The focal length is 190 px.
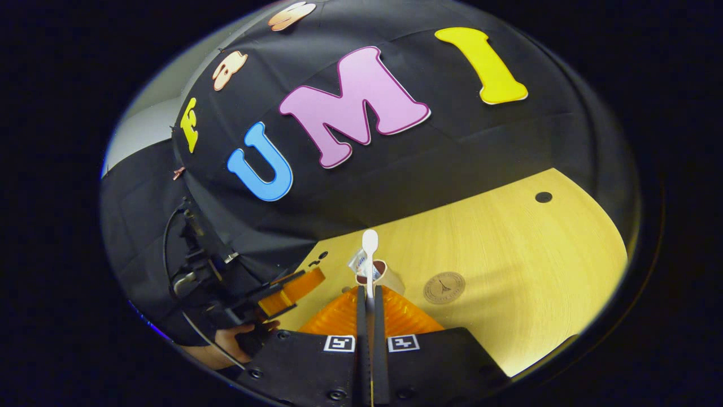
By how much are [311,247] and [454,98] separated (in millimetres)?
937

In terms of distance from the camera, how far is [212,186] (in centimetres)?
74.8

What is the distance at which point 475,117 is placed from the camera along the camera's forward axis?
1.189 ft

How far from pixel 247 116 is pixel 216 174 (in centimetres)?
42.7

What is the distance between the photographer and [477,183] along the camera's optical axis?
0.49 m

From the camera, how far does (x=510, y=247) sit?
0.28 meters

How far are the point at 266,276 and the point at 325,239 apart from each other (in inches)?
22.65

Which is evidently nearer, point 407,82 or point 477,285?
point 477,285

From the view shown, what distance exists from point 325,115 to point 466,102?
1.308 ft

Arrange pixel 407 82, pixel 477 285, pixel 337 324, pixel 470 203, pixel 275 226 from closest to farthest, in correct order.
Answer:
1. pixel 337 324
2. pixel 477 285
3. pixel 407 82
4. pixel 470 203
5. pixel 275 226

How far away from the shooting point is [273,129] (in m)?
0.51

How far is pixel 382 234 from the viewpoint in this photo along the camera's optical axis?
2.185 feet

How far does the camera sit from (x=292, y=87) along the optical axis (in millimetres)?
401

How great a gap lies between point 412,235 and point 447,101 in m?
0.47

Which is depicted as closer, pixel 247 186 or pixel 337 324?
pixel 337 324

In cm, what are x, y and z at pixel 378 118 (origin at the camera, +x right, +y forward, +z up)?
(4.6, 44.2, 28.0)

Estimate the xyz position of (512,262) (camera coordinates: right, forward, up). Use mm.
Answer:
(299, 252, -121)

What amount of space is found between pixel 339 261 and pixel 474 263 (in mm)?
465

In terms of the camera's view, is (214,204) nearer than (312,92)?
No

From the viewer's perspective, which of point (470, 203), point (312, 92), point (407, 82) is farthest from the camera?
point (470, 203)

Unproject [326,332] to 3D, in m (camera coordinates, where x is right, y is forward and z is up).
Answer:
(-0.018, 0.071, -0.071)

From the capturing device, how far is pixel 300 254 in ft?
3.02

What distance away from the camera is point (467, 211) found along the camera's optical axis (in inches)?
19.11
